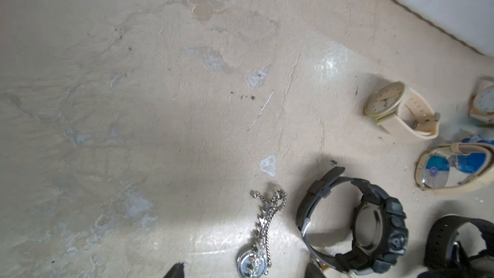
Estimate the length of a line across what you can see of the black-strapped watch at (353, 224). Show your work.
Physical size: about 7.1 cm
Edge pixels: (331, 267), (375, 185)
Apparent size = sqrt((375 - 331)^2 + (267 - 185)^2) = 93 px
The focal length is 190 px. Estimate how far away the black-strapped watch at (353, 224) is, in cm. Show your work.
Distance = focal length * physical size / apparent size = 190 * 7.1 / 93 = 14.5 cm
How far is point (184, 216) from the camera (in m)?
0.155
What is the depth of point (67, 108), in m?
0.136
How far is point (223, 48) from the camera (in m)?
0.155
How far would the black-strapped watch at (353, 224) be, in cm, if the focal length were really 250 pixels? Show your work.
Distance = focal length * physical size / apparent size = 250 * 7.1 / 93 = 19.1 cm
